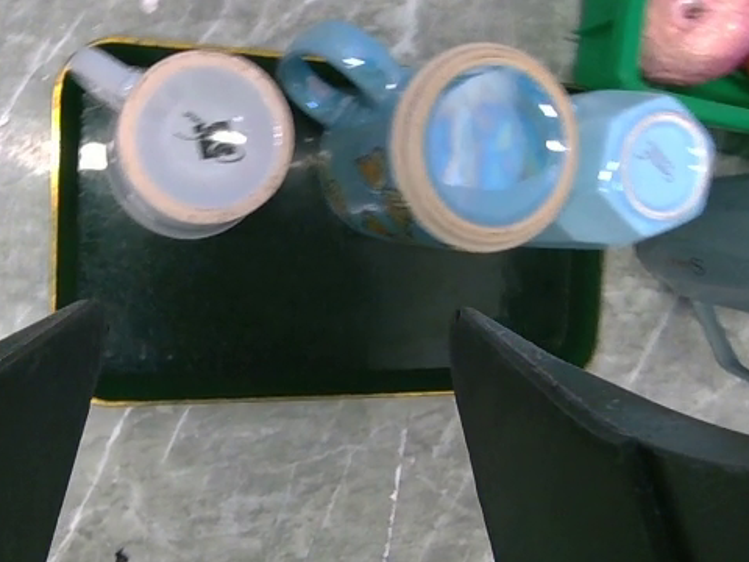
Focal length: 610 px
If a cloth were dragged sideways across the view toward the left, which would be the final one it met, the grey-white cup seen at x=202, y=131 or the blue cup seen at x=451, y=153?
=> the grey-white cup
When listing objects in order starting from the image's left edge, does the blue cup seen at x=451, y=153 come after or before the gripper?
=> after
